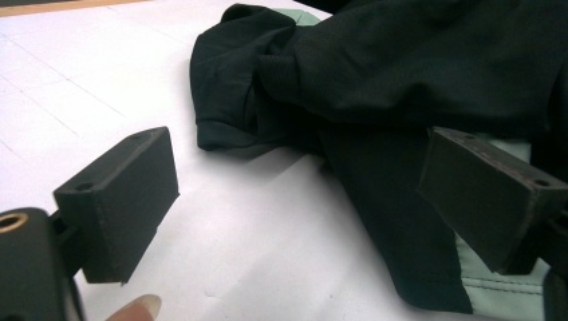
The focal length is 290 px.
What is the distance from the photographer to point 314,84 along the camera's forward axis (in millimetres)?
145

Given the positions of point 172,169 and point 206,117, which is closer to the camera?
point 172,169

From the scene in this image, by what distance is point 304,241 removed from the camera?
5.76 inches

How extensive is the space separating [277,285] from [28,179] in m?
0.14

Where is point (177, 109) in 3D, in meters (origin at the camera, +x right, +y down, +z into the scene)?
(-0.079, -0.039, 0.215)

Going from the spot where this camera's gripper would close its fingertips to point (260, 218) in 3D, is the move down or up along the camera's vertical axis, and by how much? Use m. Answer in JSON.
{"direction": "down", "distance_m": 0.035}

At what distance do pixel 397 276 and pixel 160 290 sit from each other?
10.6 centimetres

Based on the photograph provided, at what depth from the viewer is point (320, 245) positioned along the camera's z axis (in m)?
0.15

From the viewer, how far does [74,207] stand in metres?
0.06

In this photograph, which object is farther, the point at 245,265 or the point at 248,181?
the point at 248,181

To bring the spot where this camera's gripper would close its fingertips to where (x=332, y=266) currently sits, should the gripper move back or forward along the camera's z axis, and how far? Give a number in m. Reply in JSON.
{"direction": "forward", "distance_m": 0.031}

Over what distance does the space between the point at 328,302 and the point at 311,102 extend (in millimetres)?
95

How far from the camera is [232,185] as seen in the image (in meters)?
0.17

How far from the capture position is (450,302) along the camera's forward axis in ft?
0.42

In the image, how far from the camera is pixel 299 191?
171 millimetres

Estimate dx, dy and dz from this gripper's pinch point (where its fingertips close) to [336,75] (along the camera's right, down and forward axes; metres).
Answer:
(0.022, -0.039, 0.039)

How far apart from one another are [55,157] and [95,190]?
134 mm

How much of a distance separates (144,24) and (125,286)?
12.22 inches

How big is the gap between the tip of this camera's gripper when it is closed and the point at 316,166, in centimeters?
8.6

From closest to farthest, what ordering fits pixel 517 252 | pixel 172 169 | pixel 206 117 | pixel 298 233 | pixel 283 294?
pixel 517 252 → pixel 172 169 → pixel 283 294 → pixel 298 233 → pixel 206 117

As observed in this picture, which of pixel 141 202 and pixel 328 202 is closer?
pixel 141 202

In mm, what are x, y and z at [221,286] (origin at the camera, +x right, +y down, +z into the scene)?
(-27, 53, 123)

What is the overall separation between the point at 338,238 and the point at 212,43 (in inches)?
7.20

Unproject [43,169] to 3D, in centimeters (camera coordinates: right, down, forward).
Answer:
(-12.9, 0.4, 15.4)

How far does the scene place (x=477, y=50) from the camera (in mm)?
146

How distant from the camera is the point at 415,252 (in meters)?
0.14

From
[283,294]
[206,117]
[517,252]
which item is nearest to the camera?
[517,252]
